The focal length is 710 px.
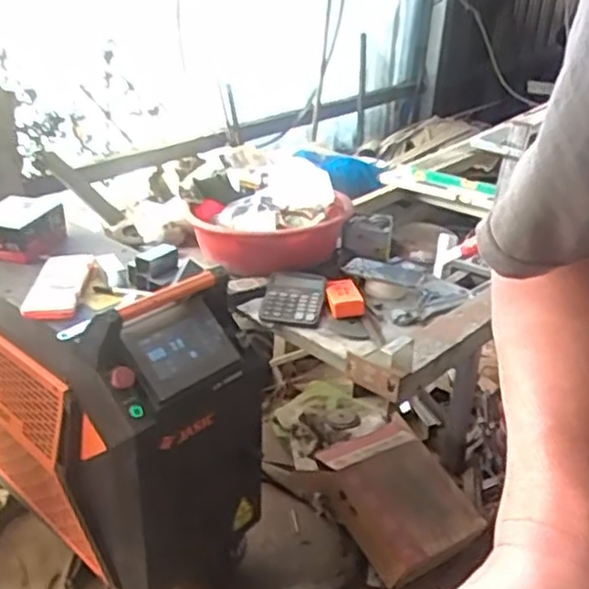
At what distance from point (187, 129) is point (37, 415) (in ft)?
5.225

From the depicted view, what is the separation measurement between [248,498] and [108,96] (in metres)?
1.403

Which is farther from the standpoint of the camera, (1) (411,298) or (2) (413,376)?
(1) (411,298)

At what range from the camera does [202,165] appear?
2.591 metres

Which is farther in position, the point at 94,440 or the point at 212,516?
the point at 212,516

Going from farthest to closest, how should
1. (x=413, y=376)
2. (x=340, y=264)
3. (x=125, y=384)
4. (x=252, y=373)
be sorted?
(x=340, y=264) → (x=252, y=373) → (x=125, y=384) → (x=413, y=376)

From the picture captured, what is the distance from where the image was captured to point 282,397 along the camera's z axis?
2.068m

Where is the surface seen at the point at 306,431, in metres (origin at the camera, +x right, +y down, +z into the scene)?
(0.031, 0.363, 1.885)

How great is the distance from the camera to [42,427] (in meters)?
1.382

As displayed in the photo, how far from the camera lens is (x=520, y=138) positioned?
158.0cm

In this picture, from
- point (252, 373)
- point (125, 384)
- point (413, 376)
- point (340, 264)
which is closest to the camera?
point (413, 376)

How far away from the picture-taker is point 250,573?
154.8 centimetres

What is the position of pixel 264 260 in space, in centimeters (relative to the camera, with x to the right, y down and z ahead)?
(-6.3, -7.0, 147.6)

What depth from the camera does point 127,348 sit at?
1244 millimetres

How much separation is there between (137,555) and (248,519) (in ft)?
0.954

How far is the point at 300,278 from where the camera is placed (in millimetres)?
1444

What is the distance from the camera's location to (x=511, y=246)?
1.179ft

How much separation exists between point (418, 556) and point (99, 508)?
2.322 feet

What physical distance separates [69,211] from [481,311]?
1539mm

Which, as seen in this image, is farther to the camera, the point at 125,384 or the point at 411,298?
the point at 411,298

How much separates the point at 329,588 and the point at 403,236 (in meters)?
1.390

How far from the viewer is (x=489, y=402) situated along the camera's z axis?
203.2cm

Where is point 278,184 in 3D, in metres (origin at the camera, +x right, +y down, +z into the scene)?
(-0.037, -0.245, 1.592)
